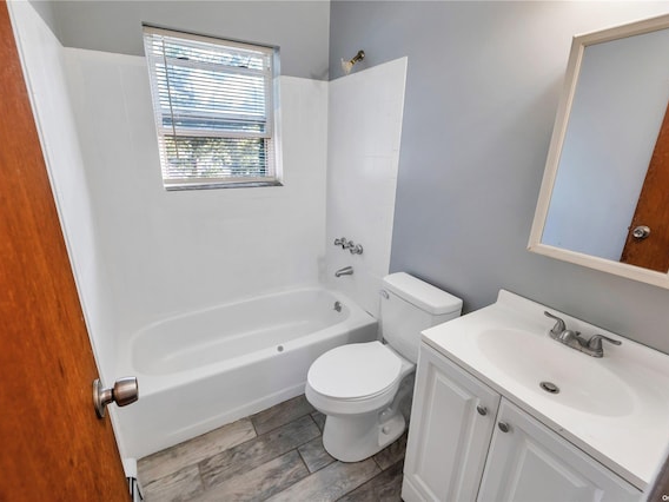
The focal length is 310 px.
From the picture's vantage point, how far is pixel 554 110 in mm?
1107

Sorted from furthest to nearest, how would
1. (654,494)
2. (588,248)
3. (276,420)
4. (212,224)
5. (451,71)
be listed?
(212,224) > (276,420) > (451,71) > (588,248) > (654,494)

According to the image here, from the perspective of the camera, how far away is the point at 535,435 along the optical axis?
84cm

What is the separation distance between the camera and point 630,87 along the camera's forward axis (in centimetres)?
95

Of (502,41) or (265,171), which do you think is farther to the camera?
(265,171)

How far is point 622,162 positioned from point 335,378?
1337 millimetres

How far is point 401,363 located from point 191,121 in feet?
6.34

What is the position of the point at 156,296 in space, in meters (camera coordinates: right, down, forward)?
(-1.22, 0.31, 2.10)

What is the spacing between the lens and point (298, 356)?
1.89 meters

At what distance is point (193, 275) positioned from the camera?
2.20 m

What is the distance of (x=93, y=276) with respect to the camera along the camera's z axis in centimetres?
144

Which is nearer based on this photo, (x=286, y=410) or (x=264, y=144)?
(x=286, y=410)

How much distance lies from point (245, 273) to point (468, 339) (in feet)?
5.73

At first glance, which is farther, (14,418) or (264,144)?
(264,144)

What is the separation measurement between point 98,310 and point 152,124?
110 centimetres

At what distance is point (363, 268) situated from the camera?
87.2 inches

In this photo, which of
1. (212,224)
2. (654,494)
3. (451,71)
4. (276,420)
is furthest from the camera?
(212,224)

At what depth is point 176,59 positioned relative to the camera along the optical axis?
1.86m

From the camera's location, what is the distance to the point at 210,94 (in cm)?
203

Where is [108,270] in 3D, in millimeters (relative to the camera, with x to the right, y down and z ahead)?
(-1378, 119, 1869)

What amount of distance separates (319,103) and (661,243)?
2042 millimetres

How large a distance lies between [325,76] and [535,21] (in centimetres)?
147

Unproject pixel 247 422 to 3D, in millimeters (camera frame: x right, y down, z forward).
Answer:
(-499, 982, 1776)
